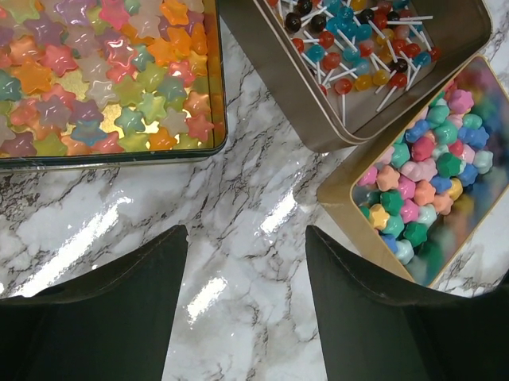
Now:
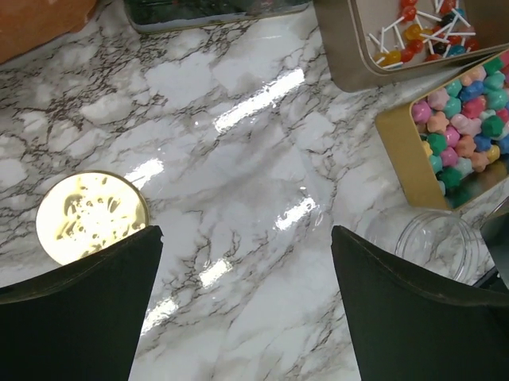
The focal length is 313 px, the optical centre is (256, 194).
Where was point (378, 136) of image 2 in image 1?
[325, 213]
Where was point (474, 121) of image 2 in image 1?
[427, 163]
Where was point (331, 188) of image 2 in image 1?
[284, 290]
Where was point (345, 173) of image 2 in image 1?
[297, 267]
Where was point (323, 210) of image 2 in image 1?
[280, 317]
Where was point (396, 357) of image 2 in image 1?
on the gripper
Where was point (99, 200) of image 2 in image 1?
out of view
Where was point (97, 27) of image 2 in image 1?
out of view
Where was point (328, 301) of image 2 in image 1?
out of view
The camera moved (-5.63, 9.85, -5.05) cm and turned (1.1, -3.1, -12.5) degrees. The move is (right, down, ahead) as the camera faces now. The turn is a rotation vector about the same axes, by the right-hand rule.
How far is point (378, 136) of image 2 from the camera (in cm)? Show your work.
Same point in image 1: (325, 213)
Lens distortion: small
With the camera's turn undone = (325, 213) rotated by (-1.1, 3.1, 12.5) degrees = (336, 236)
Shift in y = 236 - 136 = 100 px
Pixels from centre = 236 - 194 = 42 px
Depth = (focal length * move down - pixels from centre * move ahead) / shift = (313 * 9.85 - 42 * (-5.05)) / 100 = (3083.05 - (-212.1)) / 100 = 3295.15 / 100 = 33.0 cm
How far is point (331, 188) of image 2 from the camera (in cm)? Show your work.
Same point in image 1: (284, 290)
Lens distortion: small
With the camera's turn undone = (284, 290) rotated by (-1.1, 3.1, 12.5) degrees = (279, 303)
Shift in y = 303 - 188 = 115 px
Pixels from centre = 303 - 194 = 109 px
Depth = (focal length * move down - pixels from centre * move ahead) / shift = (313 * 9.85 - 109 * (-5.05)) / 115 = (3083.05 - (-550.45)) / 115 = 3633.5 / 115 = 31.6 cm
